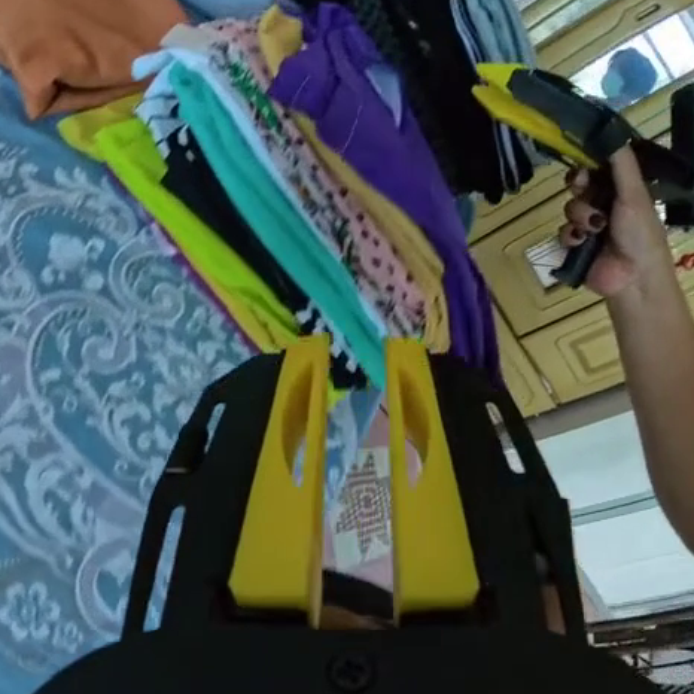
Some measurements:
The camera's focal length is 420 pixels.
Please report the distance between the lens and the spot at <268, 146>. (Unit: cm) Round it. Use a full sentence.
Measured from the camera, the spot at <268, 146> is 33 cm away.
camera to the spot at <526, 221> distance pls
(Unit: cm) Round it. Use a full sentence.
The camera is separated from the spot at <526, 221> by 135 cm.
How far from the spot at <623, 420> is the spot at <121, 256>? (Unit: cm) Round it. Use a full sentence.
Measured point to point, the spot at <121, 256> and the spot at <623, 420> are 188 cm apart.
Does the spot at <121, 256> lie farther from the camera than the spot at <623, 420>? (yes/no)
No
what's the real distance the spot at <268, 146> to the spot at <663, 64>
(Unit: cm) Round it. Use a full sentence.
The Euclidean distance from the spot at <268, 146> to the spot at <663, 64> measures 134 cm.
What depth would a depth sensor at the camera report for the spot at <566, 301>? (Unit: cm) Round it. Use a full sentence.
The spot at <566, 301> is at a depth of 144 cm.
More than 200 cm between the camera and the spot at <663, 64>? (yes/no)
No
